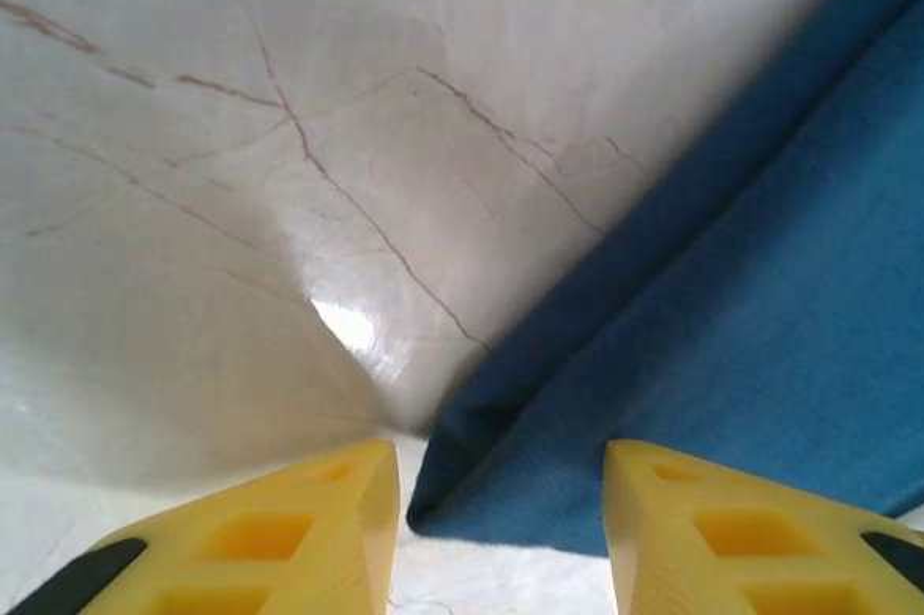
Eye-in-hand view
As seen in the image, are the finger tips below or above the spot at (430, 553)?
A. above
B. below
A
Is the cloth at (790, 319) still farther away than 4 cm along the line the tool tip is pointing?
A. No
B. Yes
A
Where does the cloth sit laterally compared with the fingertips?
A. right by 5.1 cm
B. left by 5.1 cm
A
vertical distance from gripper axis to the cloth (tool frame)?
Up by 1.2 cm.
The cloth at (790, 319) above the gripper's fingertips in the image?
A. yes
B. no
A
